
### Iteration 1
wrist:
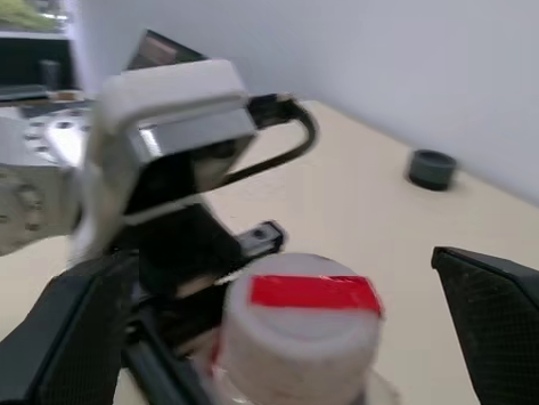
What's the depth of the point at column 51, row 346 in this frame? ~6 cm
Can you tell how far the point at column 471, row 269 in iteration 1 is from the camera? ~9 cm

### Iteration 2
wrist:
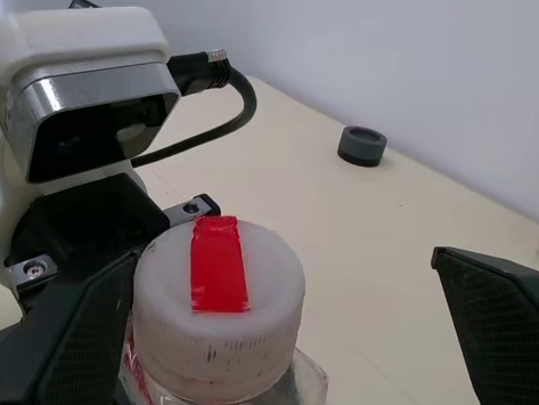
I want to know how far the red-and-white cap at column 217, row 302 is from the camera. ~10 cm

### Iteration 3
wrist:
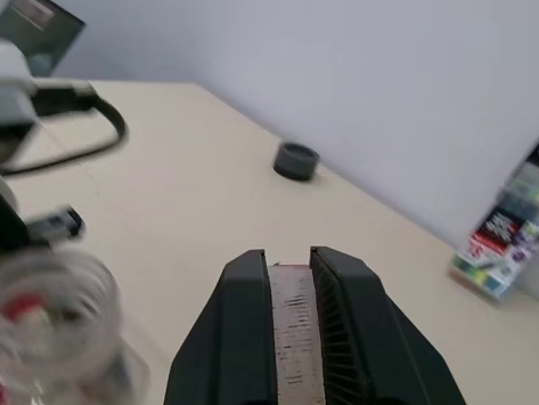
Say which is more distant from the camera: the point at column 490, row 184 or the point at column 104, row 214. the point at column 490, row 184
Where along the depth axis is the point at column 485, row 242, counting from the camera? ~55 cm
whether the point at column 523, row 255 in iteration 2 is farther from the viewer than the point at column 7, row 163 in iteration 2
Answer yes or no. yes
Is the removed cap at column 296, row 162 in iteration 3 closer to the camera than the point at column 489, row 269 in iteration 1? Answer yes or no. no
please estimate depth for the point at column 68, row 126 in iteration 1 ~23 cm
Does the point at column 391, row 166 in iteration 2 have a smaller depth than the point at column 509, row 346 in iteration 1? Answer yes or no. no
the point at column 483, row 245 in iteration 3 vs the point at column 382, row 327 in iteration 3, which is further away the point at column 483, row 245 in iteration 3
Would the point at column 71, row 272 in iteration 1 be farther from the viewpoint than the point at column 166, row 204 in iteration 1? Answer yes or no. no
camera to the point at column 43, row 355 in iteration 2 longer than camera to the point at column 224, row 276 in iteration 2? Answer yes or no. no
